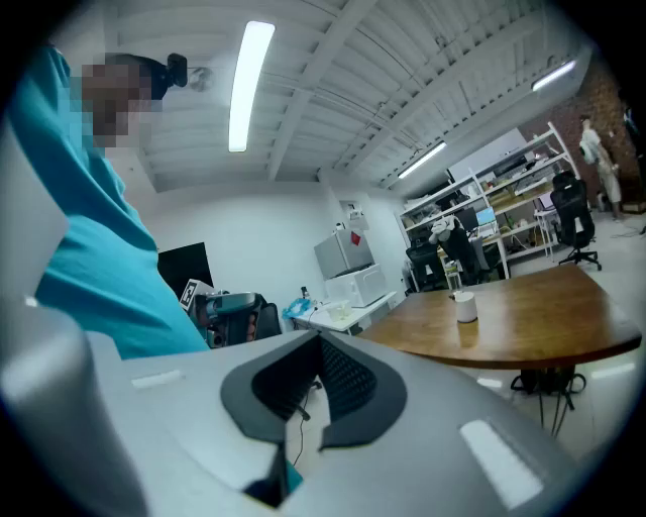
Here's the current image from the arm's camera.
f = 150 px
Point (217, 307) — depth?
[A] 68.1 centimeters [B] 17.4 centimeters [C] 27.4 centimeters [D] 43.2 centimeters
C
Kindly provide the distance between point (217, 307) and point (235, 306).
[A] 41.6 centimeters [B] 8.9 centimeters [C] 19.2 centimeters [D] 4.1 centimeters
D
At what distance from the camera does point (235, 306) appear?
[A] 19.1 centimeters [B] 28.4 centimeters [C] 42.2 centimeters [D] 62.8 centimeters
B
